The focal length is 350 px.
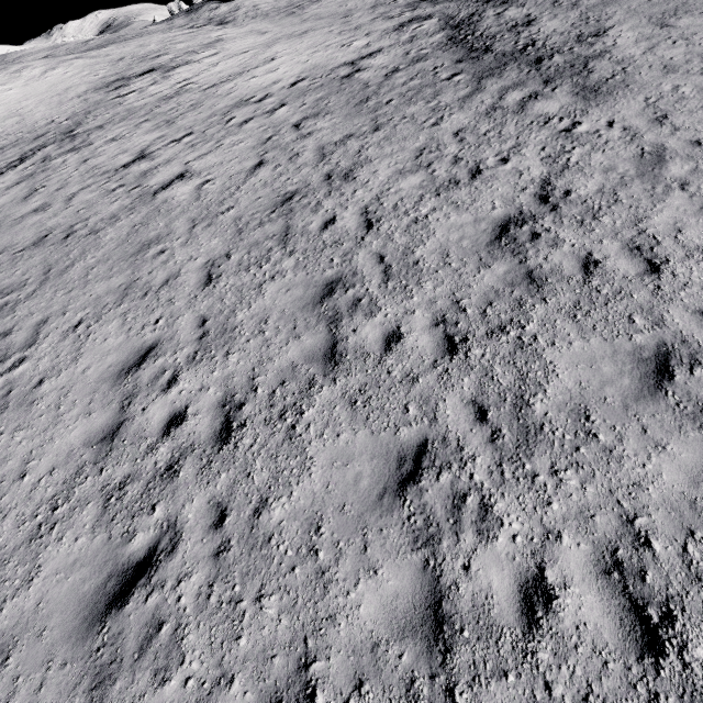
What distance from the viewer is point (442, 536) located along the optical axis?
444 cm

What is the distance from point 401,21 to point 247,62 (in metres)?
9.16

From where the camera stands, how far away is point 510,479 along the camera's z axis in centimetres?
474

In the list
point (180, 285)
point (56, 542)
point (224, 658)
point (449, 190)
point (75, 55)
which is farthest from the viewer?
point (75, 55)

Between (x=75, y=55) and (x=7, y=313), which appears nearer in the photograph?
(x=7, y=313)

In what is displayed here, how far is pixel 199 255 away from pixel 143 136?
32.4ft

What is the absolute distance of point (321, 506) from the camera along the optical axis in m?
4.89

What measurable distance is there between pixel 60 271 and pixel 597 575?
13.0 meters

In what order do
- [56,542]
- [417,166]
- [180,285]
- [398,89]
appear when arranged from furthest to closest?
[398,89] > [417,166] > [180,285] > [56,542]

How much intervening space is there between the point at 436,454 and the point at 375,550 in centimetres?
153

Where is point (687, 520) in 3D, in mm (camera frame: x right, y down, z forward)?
(3975, 1997, 4164)

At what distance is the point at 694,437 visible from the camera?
4684mm

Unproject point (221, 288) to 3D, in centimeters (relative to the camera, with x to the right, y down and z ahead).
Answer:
(-301, -146, 813)

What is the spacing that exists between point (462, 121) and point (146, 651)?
1419 cm

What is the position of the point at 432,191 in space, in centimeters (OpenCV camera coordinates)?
(209, -414, 911)

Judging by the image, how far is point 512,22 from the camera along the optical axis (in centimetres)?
1627

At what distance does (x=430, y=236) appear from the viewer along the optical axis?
26.5ft

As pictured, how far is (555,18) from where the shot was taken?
15531 mm

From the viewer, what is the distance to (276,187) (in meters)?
10.5

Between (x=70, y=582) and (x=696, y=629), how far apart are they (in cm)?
750

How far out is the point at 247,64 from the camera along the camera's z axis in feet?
63.1

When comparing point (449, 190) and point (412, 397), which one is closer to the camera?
point (412, 397)

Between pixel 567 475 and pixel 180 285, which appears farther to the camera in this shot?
pixel 180 285
